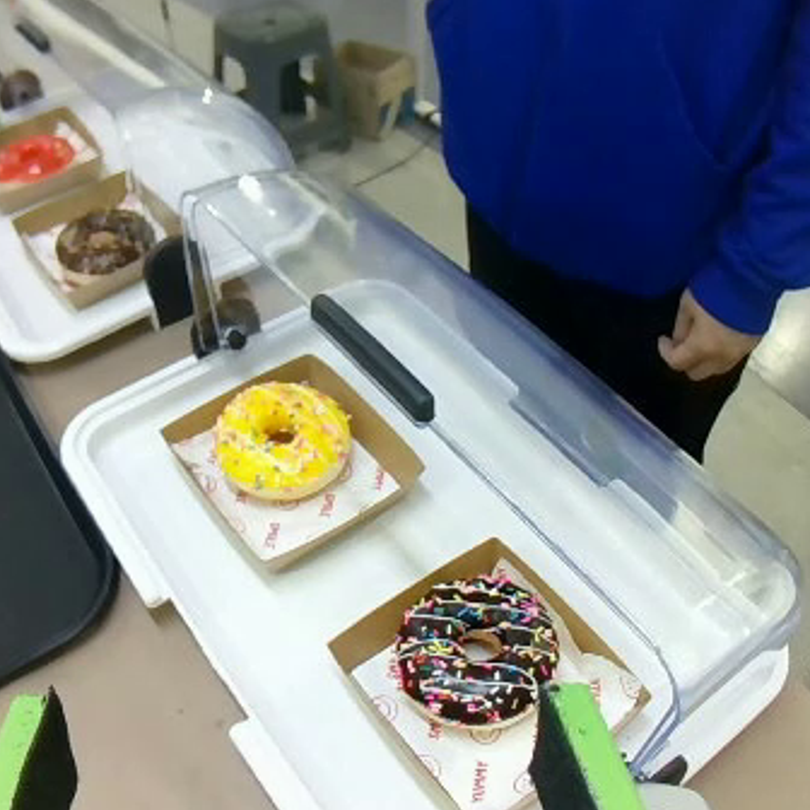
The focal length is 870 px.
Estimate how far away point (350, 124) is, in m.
2.741
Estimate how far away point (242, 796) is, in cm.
46.2
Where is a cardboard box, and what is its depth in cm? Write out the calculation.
Pixel: (374, 437)
Endpoints: (206, 508), (375, 410)
Span in the image = sqrt((375 - 206)^2 + (508 - 410)^2) = 195 px
Actual span ≈ 13.5 cm
Depth = focal length * actual span / span in the image = 870 * 13.5 / 195 = 60.2 cm
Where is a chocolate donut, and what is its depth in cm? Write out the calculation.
Pixel: (492, 613)
Endpoints: (396, 650), (558, 650)
Span in the image = 558 - 396 = 162 px
Actual span ≈ 9.2 cm
Depth = focal length * actual span / span in the image = 870 * 9.2 / 162 = 49.4 cm
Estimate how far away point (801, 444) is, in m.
1.718
